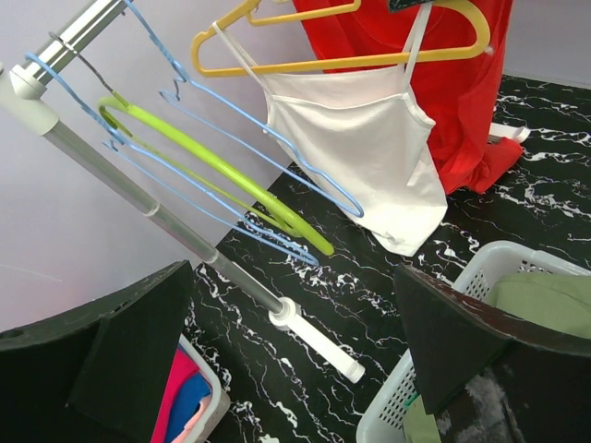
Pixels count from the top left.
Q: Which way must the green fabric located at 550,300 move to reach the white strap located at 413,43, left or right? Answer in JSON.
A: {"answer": "left"}
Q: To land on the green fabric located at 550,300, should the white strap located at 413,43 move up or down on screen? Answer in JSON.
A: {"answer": "down"}
